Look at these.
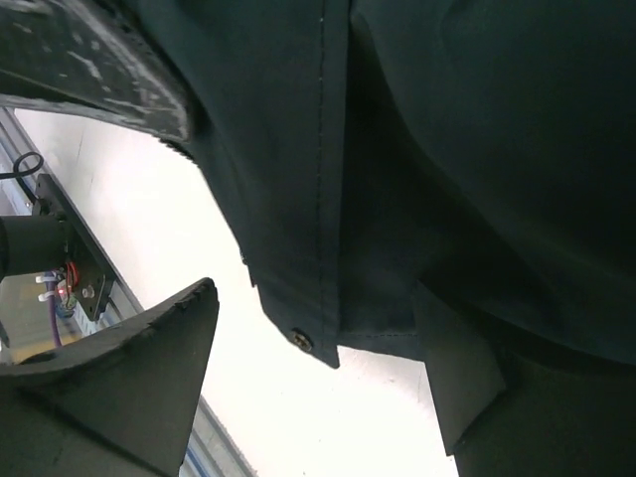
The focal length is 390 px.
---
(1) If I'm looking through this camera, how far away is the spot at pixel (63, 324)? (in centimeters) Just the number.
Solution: 46.6
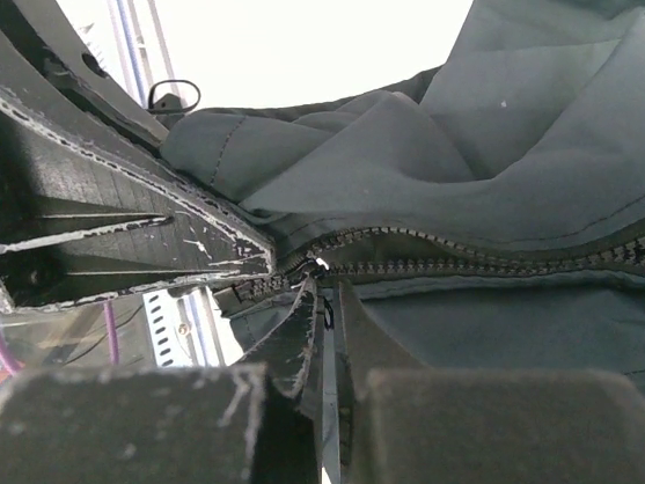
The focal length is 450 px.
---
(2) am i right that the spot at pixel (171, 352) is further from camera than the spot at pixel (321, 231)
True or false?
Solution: True.
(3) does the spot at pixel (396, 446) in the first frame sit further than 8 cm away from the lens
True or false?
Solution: True.
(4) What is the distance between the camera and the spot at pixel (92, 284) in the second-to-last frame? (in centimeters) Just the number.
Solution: 39.1
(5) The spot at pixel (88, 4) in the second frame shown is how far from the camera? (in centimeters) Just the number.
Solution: 55.6
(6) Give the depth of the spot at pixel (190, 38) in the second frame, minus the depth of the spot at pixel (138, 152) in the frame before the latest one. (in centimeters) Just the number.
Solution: 12.0
